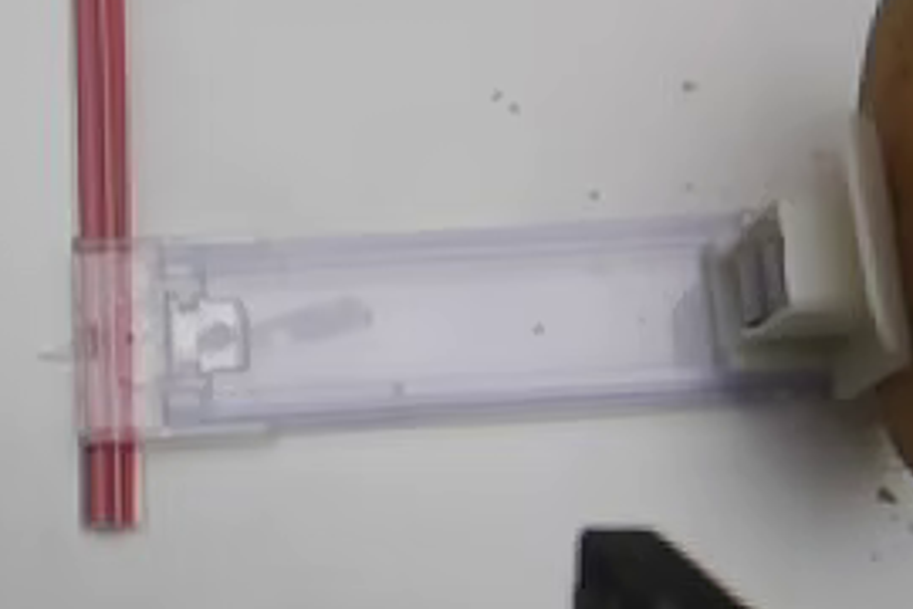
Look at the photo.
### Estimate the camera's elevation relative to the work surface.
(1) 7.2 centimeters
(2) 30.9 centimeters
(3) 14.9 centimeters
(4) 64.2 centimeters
(2) 30.9 centimeters

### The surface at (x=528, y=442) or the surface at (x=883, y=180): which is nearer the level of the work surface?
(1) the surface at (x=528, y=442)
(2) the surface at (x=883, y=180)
(1) the surface at (x=528, y=442)

